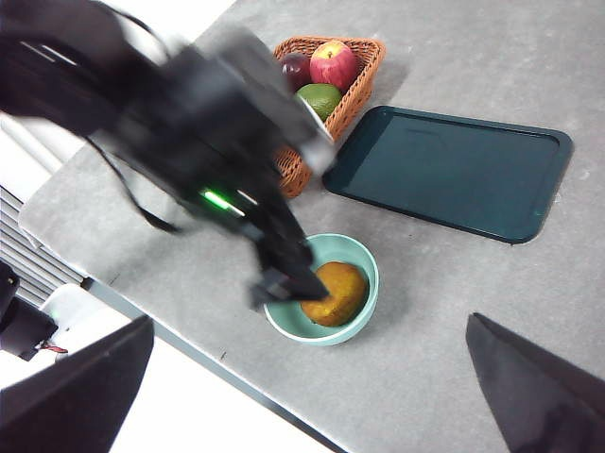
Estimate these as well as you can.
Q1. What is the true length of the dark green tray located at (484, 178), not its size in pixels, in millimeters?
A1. Somewhere around 267 millimeters.

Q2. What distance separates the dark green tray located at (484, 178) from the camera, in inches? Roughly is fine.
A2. Close to 20 inches.

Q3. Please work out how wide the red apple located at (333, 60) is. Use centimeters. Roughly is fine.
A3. Close to 7 centimeters.

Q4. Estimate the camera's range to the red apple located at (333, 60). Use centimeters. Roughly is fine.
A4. Roughly 60 centimeters.

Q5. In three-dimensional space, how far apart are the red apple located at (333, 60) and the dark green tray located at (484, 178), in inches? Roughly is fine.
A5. Around 11 inches.

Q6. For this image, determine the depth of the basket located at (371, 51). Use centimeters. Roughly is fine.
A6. Estimated at 62 centimeters.

